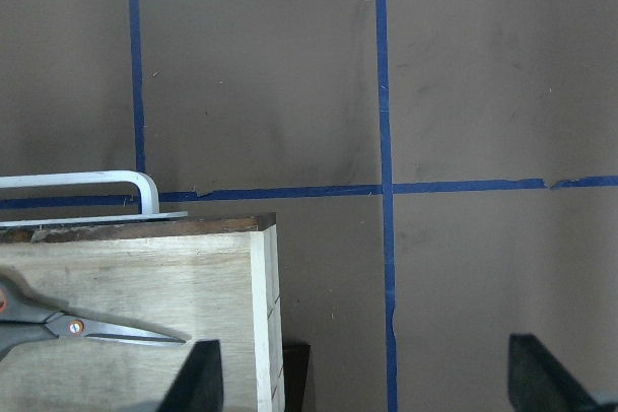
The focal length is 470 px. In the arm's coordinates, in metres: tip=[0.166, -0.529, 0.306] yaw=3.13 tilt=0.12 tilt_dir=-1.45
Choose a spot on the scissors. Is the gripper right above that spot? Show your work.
Scissors: at (27, 321)
Spot straight below the gripper: (347, 238)
Gap right in the picture ~ -0.238 m
Gap up in the picture ~ -0.041 m
Picture right, in the arm's axes = (cos(yaw), sin(yaw)) = (cos(3.13), sin(3.13)) = (-1.000, 0.012)
Picture up, in the arm's axes = (-sin(yaw), cos(yaw)) = (-0.012, -1.000)
Move = gap right * picture right + gap up * picture up = -0.238 * (-1.000, 0.012) + (-0.041) * (-0.012, -1.000) = (0.238, 0.038) m
Goal = tip + move = (0.166, -0.529) + (0.238, 0.038) = (0.404, -0.491) m
Length of the move = sqrt(0.238**2 + 0.038**2) = 0.241 m
Lined up (within 0.02 m)? 0.241 >= 0.02, so no
